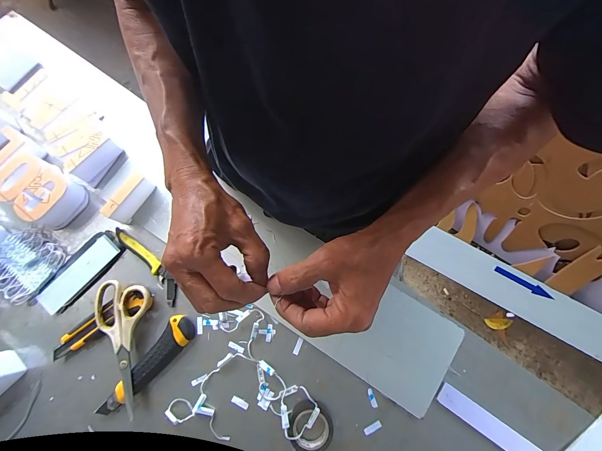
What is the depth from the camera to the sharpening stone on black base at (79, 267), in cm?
47.5
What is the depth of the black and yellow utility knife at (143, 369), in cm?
43.7
